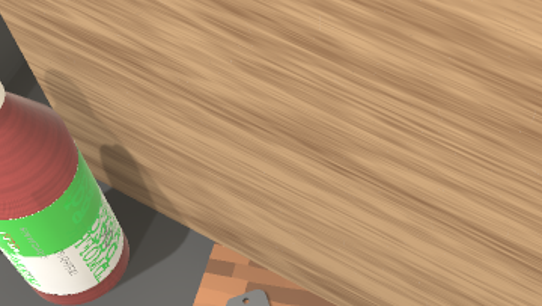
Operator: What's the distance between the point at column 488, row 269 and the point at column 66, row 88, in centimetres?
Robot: About 25.7 centimeters.
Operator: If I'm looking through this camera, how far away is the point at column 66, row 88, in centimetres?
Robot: Roughly 52.0 centimeters from the viewpoint.
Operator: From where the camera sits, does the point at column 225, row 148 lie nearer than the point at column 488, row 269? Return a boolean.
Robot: false
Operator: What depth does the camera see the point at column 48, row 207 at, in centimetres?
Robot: 48.3 centimeters, roughly.
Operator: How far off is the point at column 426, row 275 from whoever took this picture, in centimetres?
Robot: That's 43.9 centimeters.
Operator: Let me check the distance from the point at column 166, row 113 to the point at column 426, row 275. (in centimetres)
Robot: They're about 15.4 centimeters apart.
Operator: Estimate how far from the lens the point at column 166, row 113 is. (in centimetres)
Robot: Estimated at 46.9 centimeters.
